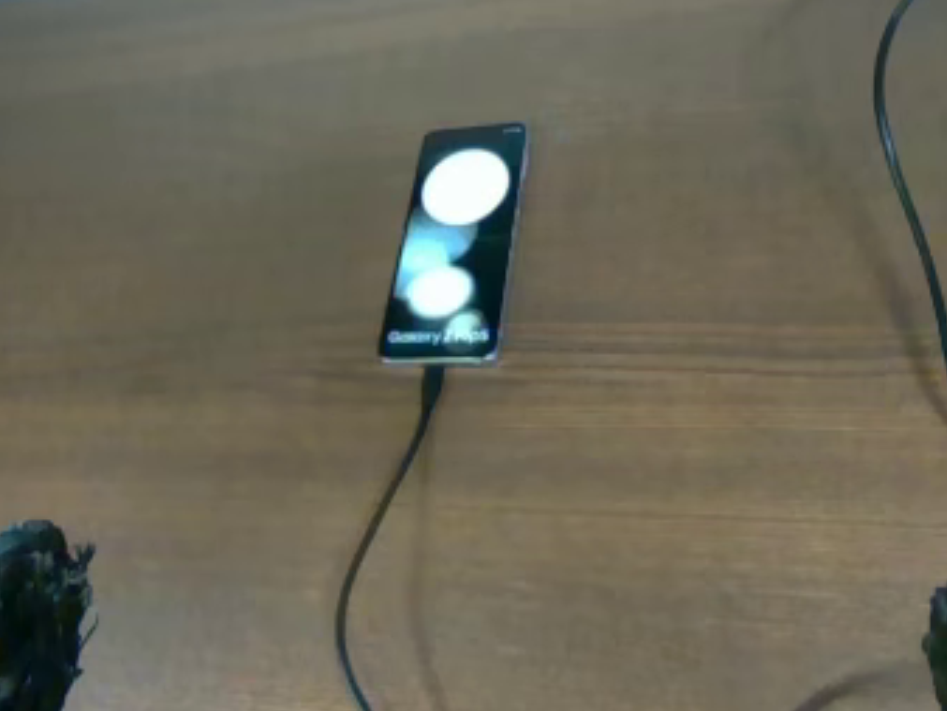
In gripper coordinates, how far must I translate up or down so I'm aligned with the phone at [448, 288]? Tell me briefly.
You'd move 6.7 in down.

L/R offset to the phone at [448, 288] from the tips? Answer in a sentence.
In the left-right direction, the phone at [448, 288] is displaced from the claw by 1.7 in to the left.

